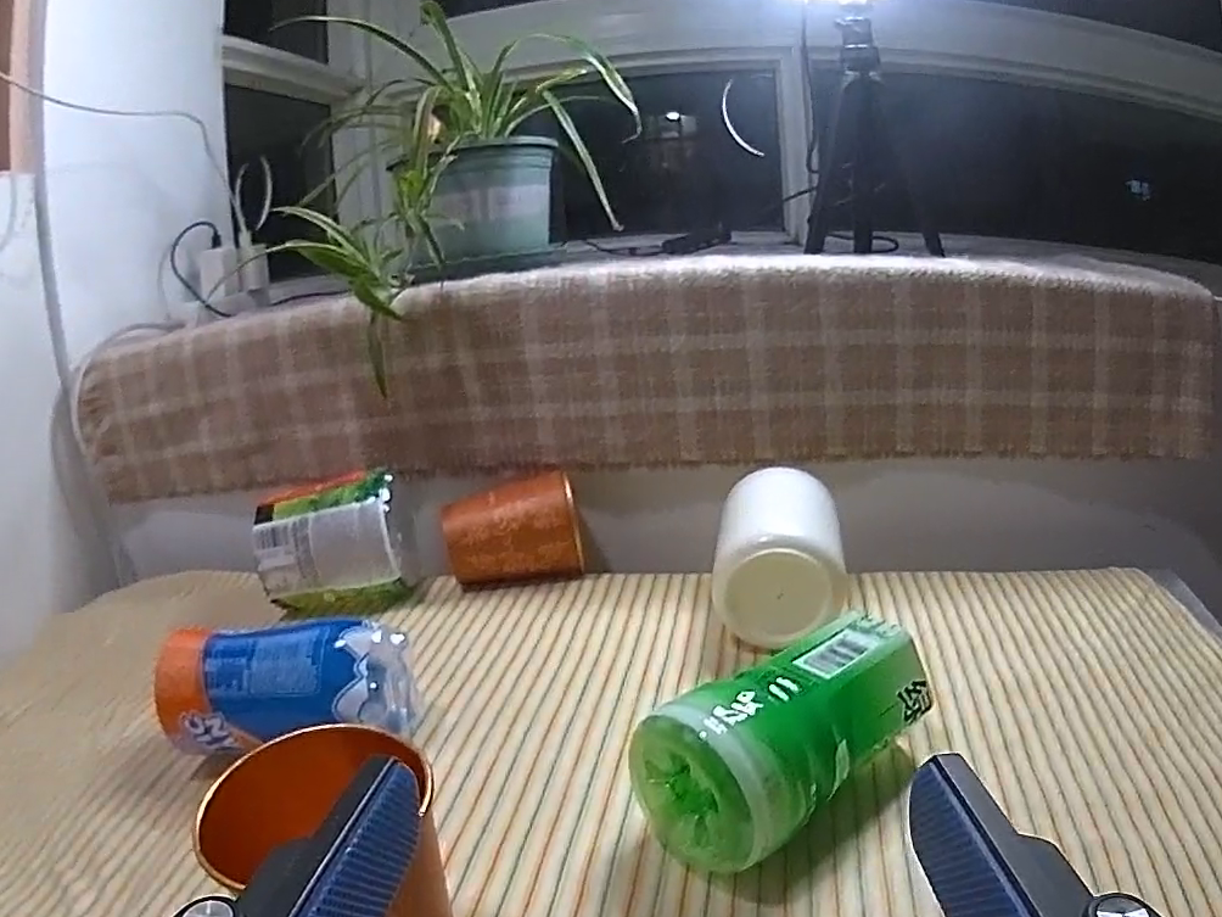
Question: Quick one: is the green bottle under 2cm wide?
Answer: No.

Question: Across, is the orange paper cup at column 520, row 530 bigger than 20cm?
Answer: No.

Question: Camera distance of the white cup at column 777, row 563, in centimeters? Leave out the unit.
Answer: 36.5

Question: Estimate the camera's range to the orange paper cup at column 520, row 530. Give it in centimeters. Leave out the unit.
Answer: 45.8

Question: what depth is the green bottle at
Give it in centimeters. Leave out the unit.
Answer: 23.0

